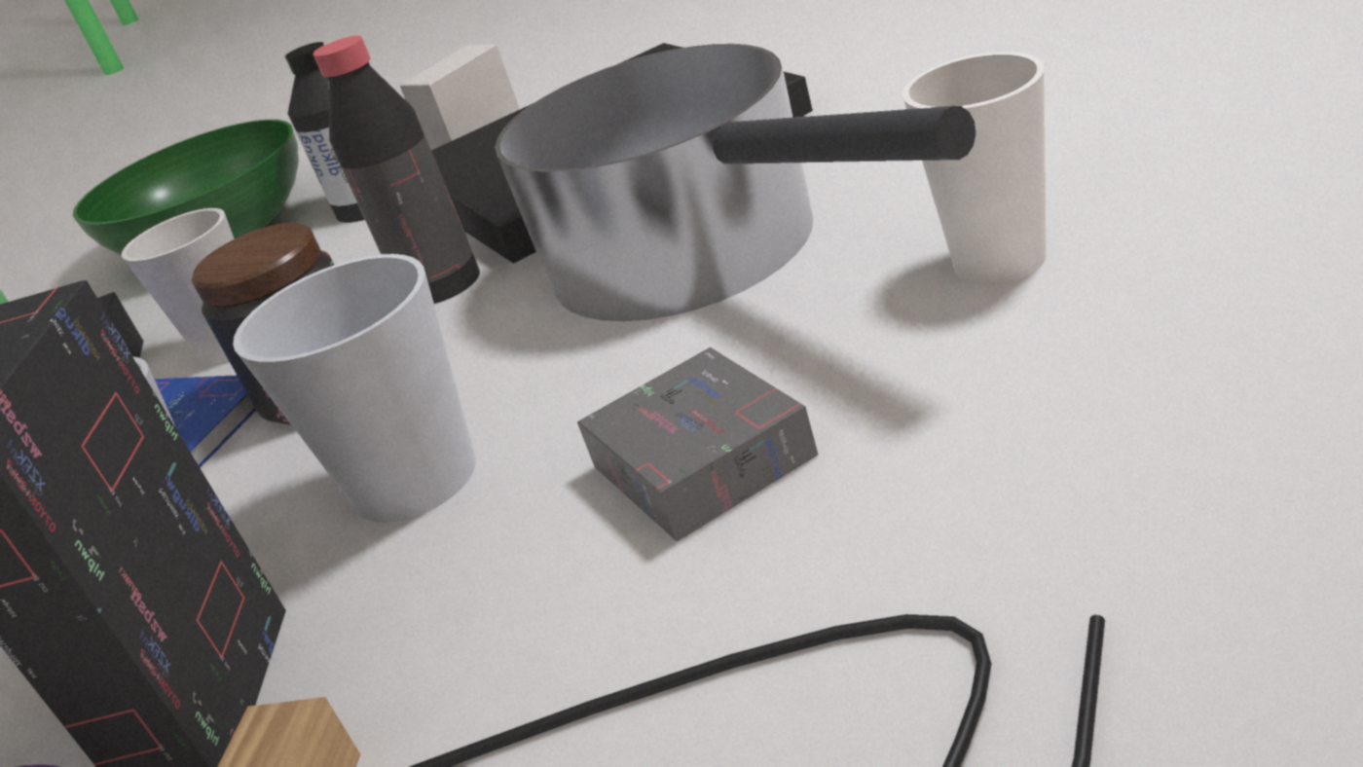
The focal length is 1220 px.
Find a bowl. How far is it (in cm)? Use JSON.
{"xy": [195, 177], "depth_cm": 104.7}
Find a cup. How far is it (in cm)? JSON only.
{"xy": [998, 166], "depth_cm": 57.2}
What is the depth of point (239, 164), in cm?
104.7
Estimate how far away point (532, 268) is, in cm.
78.3
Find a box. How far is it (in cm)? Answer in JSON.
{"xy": [460, 93], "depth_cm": 97.3}
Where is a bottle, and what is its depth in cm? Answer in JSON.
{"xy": [393, 169], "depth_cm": 73.1}
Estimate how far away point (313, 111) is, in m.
0.90
